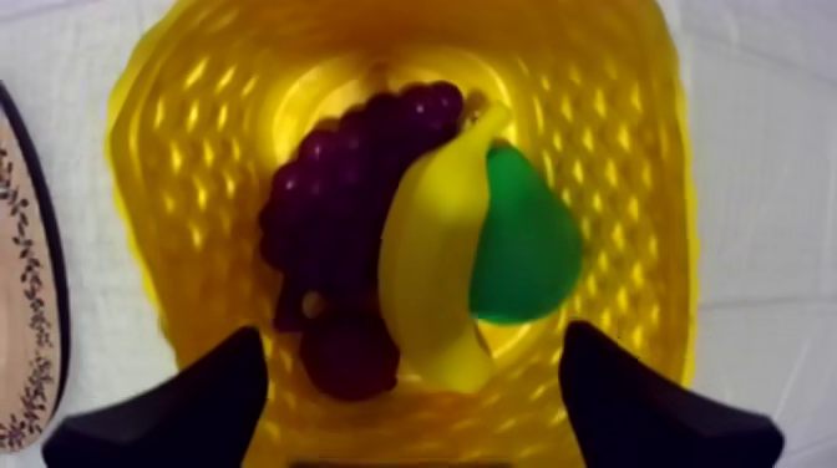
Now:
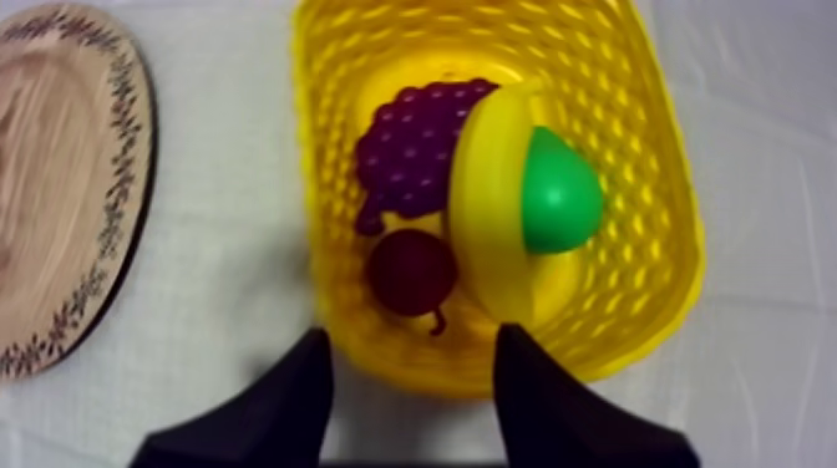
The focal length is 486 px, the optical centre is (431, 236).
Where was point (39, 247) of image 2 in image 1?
out of view
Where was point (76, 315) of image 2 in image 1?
[40, 399]
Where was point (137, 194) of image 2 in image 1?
[48, 279]
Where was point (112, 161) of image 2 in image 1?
[14, 241]
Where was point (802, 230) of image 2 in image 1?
[820, 216]
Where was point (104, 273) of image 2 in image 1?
[48, 361]
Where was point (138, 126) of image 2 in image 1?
[25, 199]
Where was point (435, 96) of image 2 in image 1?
[353, 148]
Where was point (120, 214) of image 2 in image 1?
[40, 302]
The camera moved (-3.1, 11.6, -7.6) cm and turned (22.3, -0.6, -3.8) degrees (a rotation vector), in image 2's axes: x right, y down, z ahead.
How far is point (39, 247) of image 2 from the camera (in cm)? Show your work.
In image 1: out of view, so can't triangulate
Depth ~ 26.0 cm
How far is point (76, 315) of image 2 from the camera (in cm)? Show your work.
In image 1: (40, 399)
Lens distortion: too large to triangulate
Depth ~ 24.9 cm
